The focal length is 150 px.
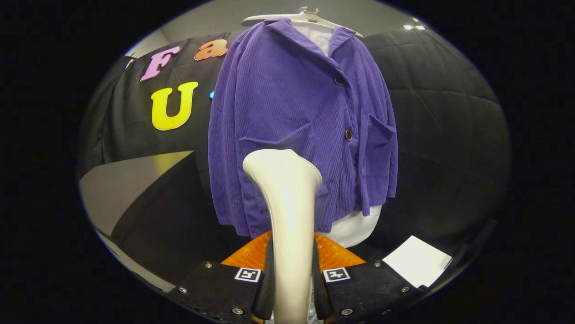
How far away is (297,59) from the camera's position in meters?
0.219

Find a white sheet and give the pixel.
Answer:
(418, 262)

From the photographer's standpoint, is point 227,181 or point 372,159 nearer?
point 227,181

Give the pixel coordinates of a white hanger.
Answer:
[302,15]

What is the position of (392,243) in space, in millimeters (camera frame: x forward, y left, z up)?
(562, -591, -525)

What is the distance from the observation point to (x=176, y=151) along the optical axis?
2.170 ft

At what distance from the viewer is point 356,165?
28.0 cm

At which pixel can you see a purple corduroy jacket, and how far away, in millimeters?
(297, 126), 254 millimeters

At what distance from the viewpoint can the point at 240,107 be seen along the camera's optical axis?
22.3cm

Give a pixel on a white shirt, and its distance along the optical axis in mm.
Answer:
(354, 226), 333 mm

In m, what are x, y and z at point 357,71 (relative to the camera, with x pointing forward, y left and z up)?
(0.246, -0.152, 0.232)

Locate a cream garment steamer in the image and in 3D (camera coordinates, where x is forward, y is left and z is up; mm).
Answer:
(288,199), at (125, -1, -37)

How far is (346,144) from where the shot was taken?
26.3cm

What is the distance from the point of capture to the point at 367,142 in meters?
0.272

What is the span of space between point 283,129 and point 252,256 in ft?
0.710

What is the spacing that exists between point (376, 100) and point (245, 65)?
283mm

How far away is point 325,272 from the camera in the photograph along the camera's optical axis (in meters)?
0.061

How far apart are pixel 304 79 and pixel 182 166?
283 millimetres

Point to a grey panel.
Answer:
[129,190]

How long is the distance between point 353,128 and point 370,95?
4.45 inches

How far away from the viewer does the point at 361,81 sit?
0.817 feet

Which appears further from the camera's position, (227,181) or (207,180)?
(207,180)

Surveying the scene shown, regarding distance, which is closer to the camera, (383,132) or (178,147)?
(383,132)
